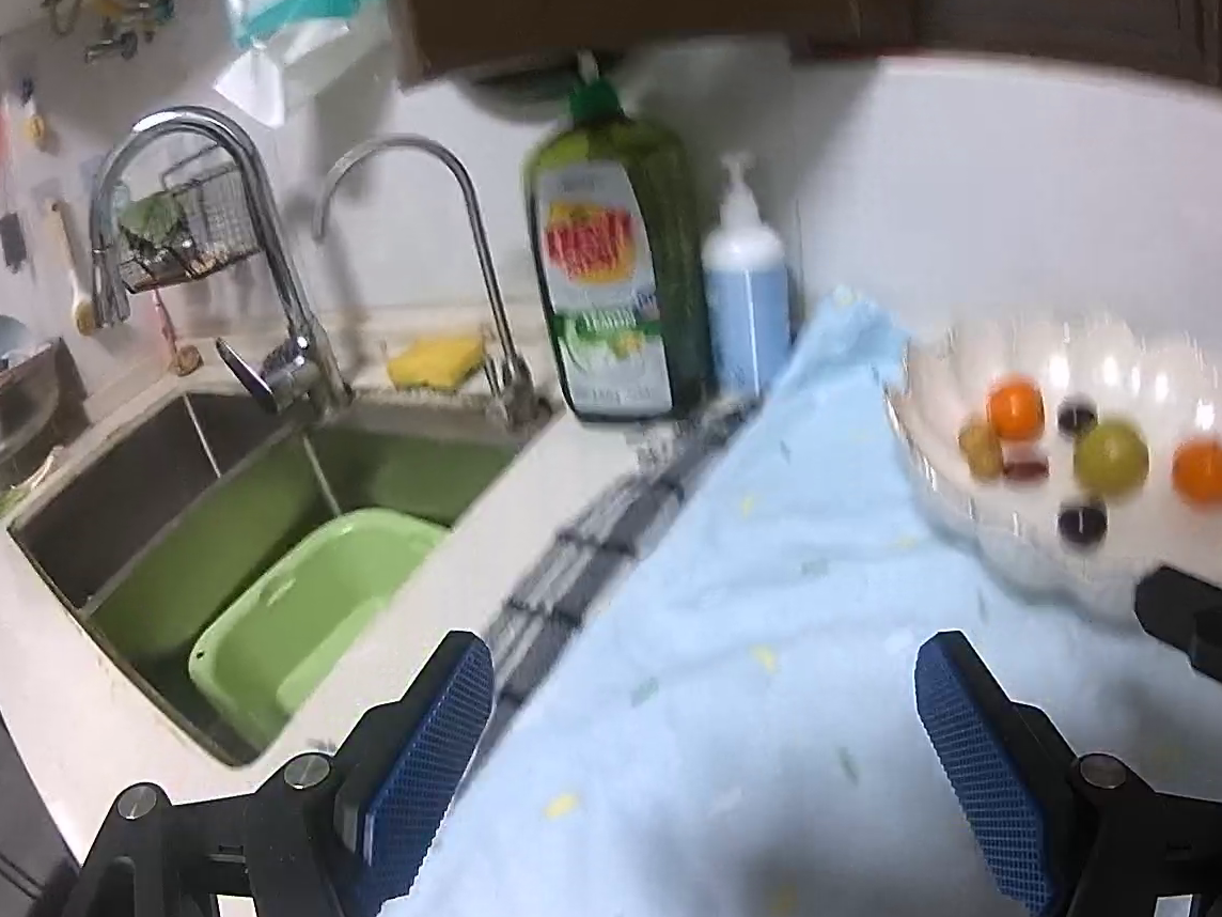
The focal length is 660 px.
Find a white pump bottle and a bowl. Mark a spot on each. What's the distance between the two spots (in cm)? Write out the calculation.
White pump bottle: pixel (745, 294), depth ≈ 44.3 cm
Bowl: pixel (935, 476), depth ≈ 29.2 cm
Gap in the image plane ≈ 14.6 cm
Depth gap = 44.3 - 29.2 = 15.1 cm
Total distance = √(gap in the image plane² + depth gap²) = √(14.6² + 15.1²) = 21.0 cm
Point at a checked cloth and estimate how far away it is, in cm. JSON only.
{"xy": [582, 549], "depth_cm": 37.1}
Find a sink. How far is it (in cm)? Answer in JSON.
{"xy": [178, 487], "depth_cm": 78.0}
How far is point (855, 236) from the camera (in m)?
0.47
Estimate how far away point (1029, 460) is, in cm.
36.8
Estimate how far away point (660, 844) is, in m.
0.22
